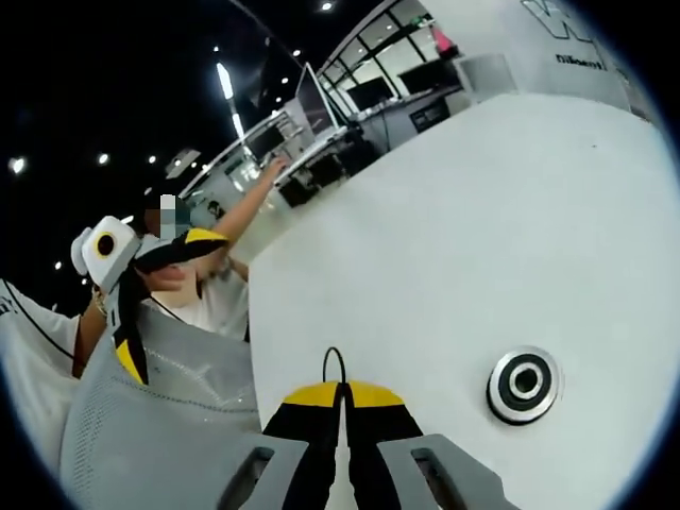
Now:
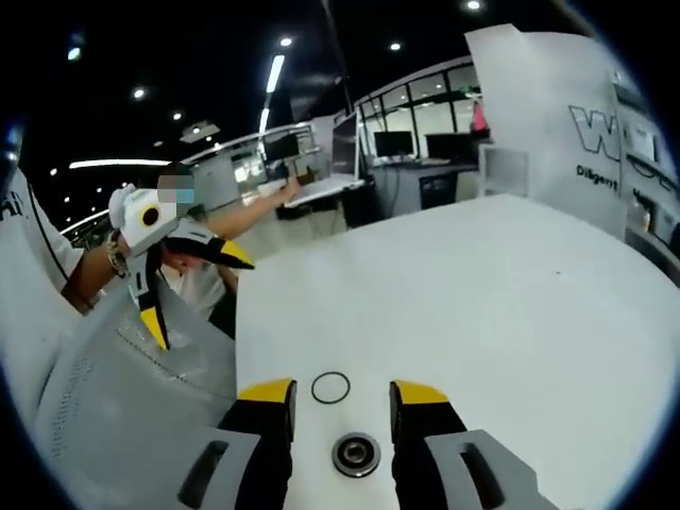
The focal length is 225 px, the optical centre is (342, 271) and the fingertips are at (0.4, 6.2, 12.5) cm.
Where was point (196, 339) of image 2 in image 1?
[202, 357]
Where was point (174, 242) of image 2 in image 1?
[143, 260]
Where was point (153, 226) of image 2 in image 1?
[113, 254]
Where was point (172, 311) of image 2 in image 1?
[165, 337]
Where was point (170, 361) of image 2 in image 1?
[181, 390]
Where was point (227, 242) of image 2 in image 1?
[193, 231]
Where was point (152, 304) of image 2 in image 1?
[124, 337]
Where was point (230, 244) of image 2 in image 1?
[195, 232]
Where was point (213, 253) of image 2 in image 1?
[181, 250]
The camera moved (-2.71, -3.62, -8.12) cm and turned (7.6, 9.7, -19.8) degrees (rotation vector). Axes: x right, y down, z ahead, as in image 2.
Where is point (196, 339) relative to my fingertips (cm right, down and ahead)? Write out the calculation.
Match in image 1: (202, 357)
Lens distortion: large, but it has little effect on this depth
Corrected for the turn = (202, 357) rotated by (-7.6, -9.7, 19.8) degrees = (101, 336)
Parallax in x = 101 - 196 = -95 px
Pixels from centre = 101 - 342 = -241 px
Depth = (focal length * move right - pixels from centre * move ahead) / parallax = (225 * (-2.71) - (-241) * (-8.12)) / (-95) = (-609.75 - 1956.92) / (-95) = -2566.67 / (-95) = 27.0 cm
Right of the camera ~ -21.6 cm
Down from the camera ~ 10.0 cm
Offset = (right, down, depth) - fingertips = (-21.6, 10.0, 27.0) - (0.4, 6.2, 12.5) = (-22.0, 3.8, 14.5) cm
Would the fingertips close on that exact spot? no
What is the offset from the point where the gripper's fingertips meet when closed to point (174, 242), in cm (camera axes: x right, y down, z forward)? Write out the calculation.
Match in image 1: (143, 260)
Lens distortion: too large to triangulate
Depth ~ 22.4 cm
Right of the camera ~ -21.2 cm
Down from the camera ~ -3.7 cm
Offset = (right, down, depth) - fingertips = (-21.2, -3.7, 22.4) - (0.4, 6.2, 12.5) = (-21.6, -9.9, 9.9) cm
Would the fingertips close on that exact spot? no
